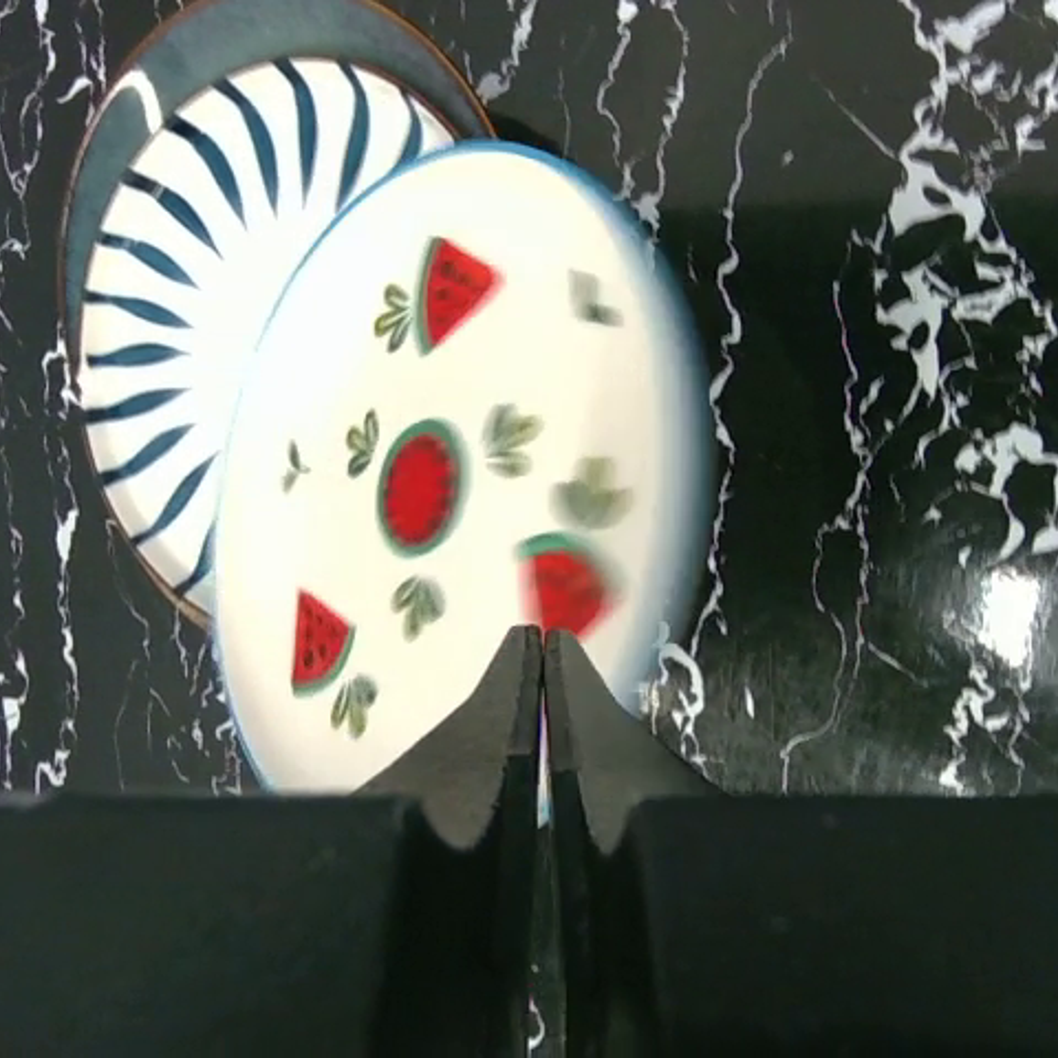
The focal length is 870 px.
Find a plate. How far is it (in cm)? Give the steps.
Location: (217, 210)
Edge pixels: (108, 497), (337, 62)
Span in pixels = √((337 - 108)² + (497 - 62)²) = 492 px
Real span ≈ 18.9 cm
Depth = focal length · real span / span in pixels = 870 · 18.9 / 492 = 33.4 cm
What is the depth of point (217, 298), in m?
0.33
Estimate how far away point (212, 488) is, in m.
0.34
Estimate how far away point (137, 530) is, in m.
0.35
